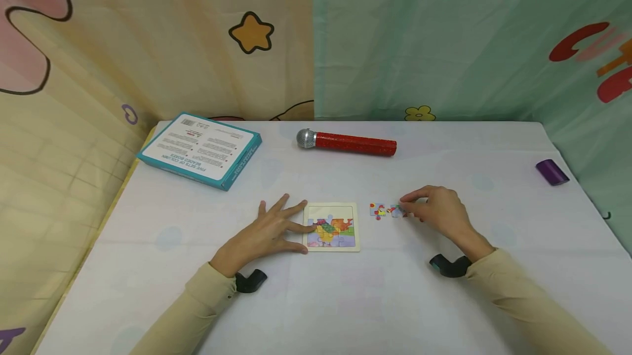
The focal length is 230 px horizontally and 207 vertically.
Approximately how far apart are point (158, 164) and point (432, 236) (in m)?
0.609

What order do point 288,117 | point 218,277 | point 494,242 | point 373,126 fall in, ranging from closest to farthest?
point 218,277, point 494,242, point 373,126, point 288,117

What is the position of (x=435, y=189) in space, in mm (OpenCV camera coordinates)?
(200, 22, 392)

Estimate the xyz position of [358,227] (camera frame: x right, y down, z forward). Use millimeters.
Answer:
(79, 110, 454)

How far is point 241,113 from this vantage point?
25.88 inches

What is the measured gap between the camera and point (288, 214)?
0.435m

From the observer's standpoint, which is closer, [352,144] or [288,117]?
[352,144]

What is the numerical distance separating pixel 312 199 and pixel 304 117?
28.5cm

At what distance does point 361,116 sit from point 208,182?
0.448 meters

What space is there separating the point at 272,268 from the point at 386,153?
366 mm

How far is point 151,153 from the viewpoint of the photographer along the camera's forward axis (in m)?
0.518

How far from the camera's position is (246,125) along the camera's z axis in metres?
0.619

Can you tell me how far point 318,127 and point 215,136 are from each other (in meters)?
0.249

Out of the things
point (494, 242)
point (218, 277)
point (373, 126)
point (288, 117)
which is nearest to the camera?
point (218, 277)

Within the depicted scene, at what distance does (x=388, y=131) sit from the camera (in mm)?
581

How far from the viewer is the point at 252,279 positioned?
38.5 centimetres

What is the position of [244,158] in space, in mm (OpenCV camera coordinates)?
(-167, -48, 523)

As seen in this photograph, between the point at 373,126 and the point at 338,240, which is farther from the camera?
the point at 373,126

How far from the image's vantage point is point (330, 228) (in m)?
0.454

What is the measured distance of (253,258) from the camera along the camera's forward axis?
0.364 m

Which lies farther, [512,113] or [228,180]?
[512,113]

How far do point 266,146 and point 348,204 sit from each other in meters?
0.256

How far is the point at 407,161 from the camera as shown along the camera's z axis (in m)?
0.545
